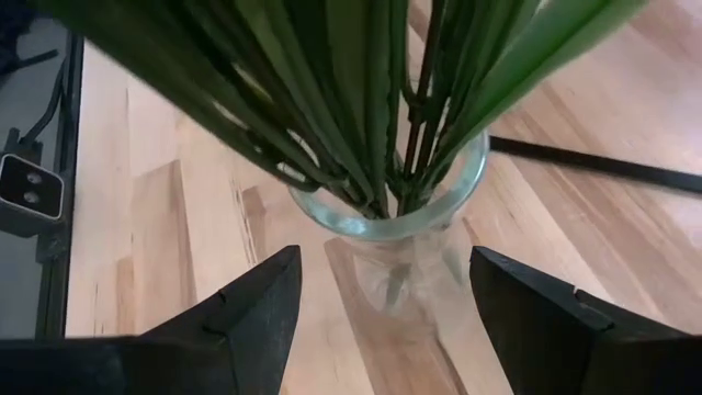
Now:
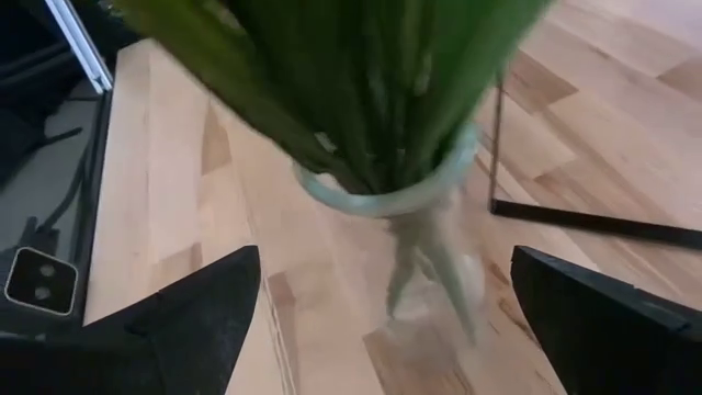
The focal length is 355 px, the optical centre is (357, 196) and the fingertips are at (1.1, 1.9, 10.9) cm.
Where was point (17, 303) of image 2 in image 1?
[7, 203]
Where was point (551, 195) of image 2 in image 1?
[505, 126]
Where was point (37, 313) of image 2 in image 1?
[29, 214]
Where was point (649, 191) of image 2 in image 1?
[590, 124]
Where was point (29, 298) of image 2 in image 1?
[18, 200]
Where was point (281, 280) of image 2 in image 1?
[253, 193]
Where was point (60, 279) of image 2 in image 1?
[48, 187]
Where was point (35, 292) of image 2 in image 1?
[24, 195]
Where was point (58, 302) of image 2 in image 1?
[47, 206]
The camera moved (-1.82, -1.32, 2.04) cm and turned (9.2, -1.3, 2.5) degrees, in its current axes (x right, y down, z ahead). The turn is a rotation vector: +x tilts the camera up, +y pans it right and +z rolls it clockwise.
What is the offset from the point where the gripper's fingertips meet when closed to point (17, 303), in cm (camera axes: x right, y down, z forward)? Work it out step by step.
In image 1: (7, 203)
Lens distortion: small
Corrected for the turn = (7, 203) rotated by (-9.2, 1.3, -2.5) degrees = (18, 275)
Shift in y = 275 − 303 = -28 px
Pixels from centre = 275 − 196 = 79 px
Depth = (focal length × move down − pixels from centre × move ahead) ÷ shift = (355 × (-1.32) − 79 × 2.04) ÷ (-28) = (-468.6 − 161.16) ÷ (-28) = -629.76 ÷ (-28) = 22.5 cm
Right of the camera ≈ -21.9 cm
Down from the camera ≈ 6.9 cm
Offset = (right, down, depth) − fingertips = (-21.9, 6.9, 22.5) − (1.1, 1.9, 10.9) = (-23.0, 5.0, 11.6) cm
Between the fingers? no
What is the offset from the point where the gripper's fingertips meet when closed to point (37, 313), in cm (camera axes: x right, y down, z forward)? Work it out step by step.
In image 1: (29, 214)
Lens distortion: small
Corrected for the turn = (29, 214) rotated by (-9.2, 1.3, -2.5) degrees = (38, 285)
Shift in y = 285 − 313 = -28 px
Pixels from centre = 285 − 196 = 89 px
Depth = (focal length × move down − pixels from centre × move ahead) ÷ shift = (355 × (-1.32) − 89 × 2.04) ÷ (-28) = (-468.6 − 181.56) ÷ (-28) = -650.16 ÷ (-28) = 23.2 cm
Right of the camera ≈ -21.2 cm
Down from the camera ≈ 7.7 cm
Offset = (right, down, depth) − fingertips = (-21.2, 7.7, 23.2) − (1.1, 1.9, 10.9) = (-22.3, 5.8, 12.3) cm
Between the fingers? no
